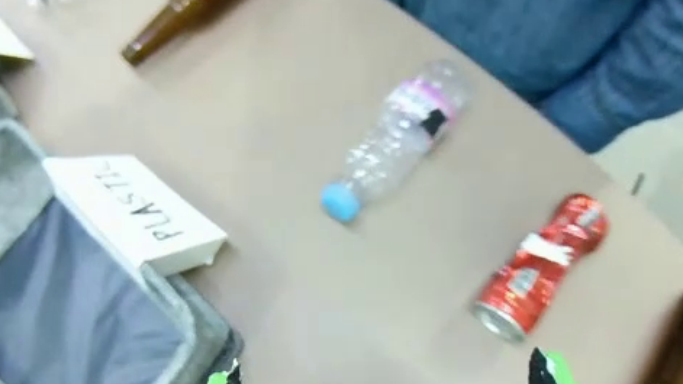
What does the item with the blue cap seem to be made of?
Clear plastic

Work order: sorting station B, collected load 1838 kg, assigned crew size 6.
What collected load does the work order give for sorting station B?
The work order gives a collected load of 1838 kg.

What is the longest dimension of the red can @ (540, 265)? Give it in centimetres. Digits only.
13.8

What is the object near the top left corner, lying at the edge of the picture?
It is a brown bottle, only partly in view.

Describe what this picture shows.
A tabletop holds a clear bottle with a blue cap, a crumpled red can, part of a brown bottle and a grey bin with a handwritten label, while someone in blue clothing is partly visible at the upper right.

